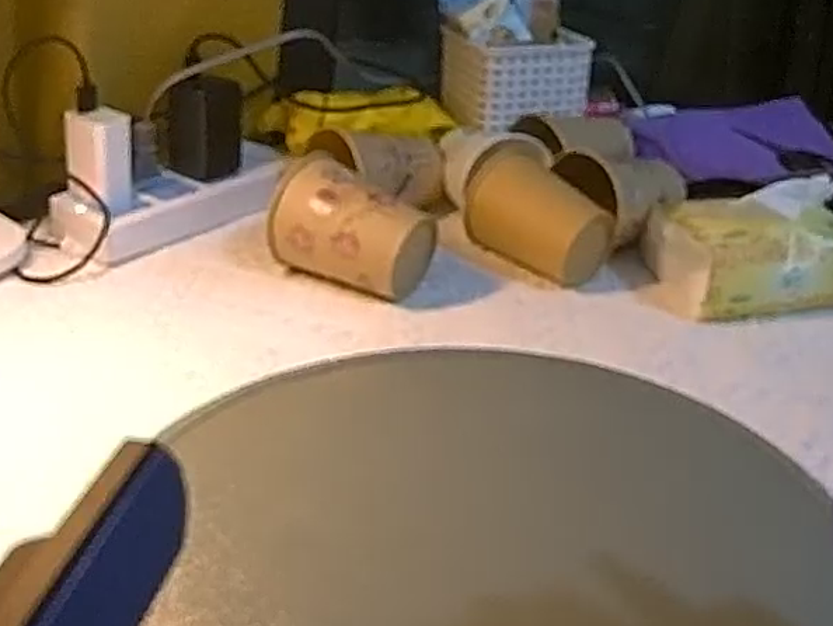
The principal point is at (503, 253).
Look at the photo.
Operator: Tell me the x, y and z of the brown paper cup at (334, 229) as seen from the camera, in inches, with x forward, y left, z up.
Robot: (19.2, 3.9, -0.2)
